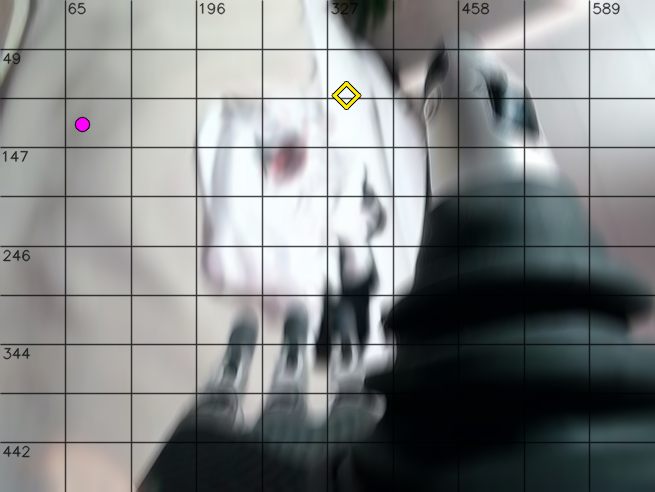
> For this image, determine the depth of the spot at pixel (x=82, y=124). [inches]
14.4
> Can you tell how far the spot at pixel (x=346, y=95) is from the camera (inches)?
30.0
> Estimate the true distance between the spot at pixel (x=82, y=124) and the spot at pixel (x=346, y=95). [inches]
21.0
